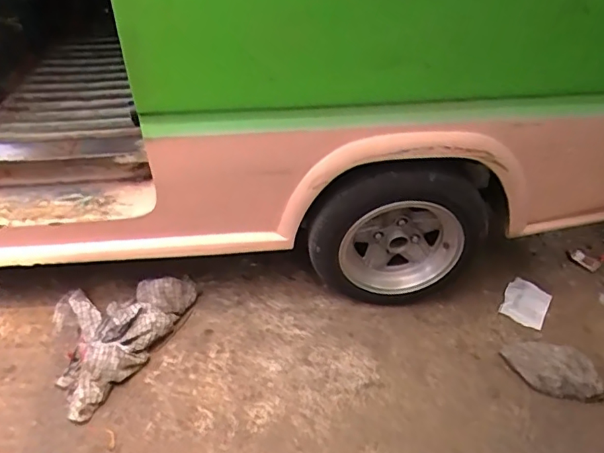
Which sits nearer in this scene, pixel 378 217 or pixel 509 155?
pixel 509 155

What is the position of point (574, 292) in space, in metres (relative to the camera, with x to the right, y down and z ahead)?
(0.906, 0.220, 1.727)

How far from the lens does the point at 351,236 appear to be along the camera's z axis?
142.3 cm

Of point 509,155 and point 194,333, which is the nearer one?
point 509,155

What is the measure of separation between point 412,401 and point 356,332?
0.259 meters

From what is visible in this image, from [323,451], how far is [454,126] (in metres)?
0.854

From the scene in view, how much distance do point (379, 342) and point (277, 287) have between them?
1.182ft

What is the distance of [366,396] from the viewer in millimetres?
1397

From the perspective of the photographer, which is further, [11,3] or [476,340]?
[11,3]

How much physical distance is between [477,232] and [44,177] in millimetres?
1243

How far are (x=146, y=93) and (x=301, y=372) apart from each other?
0.828m

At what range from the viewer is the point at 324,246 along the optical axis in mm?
1448

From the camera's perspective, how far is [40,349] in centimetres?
146.2

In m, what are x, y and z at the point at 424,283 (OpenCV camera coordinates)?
(0.367, 0.169, 1.547)

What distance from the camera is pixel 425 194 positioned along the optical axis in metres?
1.358

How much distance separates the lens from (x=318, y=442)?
129.3cm

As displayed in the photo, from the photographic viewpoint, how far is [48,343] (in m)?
1.472

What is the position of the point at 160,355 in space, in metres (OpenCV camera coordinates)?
(-0.399, 0.364, 1.455)

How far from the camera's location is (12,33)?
1871mm

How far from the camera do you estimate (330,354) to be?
4.864ft

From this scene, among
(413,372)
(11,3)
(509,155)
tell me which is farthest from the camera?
(11,3)

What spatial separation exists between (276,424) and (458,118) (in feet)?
2.874

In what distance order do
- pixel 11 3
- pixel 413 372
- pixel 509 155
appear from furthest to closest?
pixel 11 3
pixel 413 372
pixel 509 155
